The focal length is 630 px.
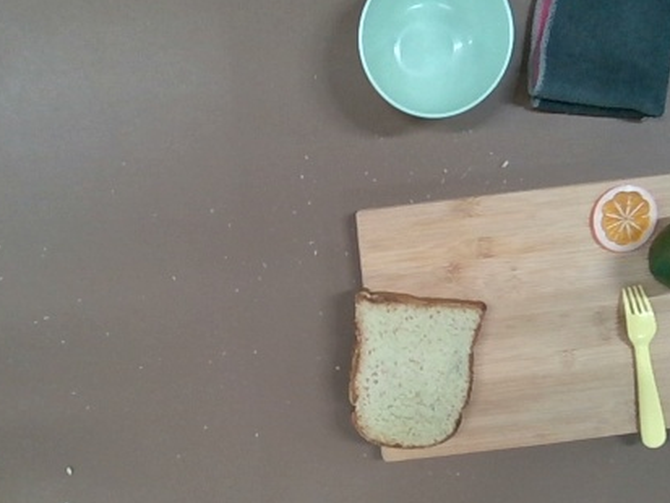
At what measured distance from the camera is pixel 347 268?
0.576 metres

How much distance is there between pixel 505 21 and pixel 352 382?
32.1 centimetres

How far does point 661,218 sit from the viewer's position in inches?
21.95

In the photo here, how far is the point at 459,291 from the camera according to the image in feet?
1.860

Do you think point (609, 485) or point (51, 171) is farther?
point (609, 485)

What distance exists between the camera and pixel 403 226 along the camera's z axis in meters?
0.558

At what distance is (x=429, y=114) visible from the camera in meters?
0.519

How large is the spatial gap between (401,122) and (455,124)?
1.85 inches

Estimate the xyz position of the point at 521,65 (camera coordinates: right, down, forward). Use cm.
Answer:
(16.0, -15.9, 55.6)

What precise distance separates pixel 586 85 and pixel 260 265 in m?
0.318

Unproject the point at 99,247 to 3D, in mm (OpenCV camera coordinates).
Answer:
(-214, -3, 567)

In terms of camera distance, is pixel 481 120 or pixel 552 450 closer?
pixel 481 120

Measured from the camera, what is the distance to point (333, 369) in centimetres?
58.8

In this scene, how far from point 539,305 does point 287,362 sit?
0.775 ft

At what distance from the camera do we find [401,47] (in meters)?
0.536

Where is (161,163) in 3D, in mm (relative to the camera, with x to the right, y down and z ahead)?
(-154, -78, 559)

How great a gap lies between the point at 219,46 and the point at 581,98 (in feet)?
1.011

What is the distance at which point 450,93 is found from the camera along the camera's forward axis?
53.1cm

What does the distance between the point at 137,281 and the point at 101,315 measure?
0.048m

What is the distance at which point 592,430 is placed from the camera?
0.585 metres
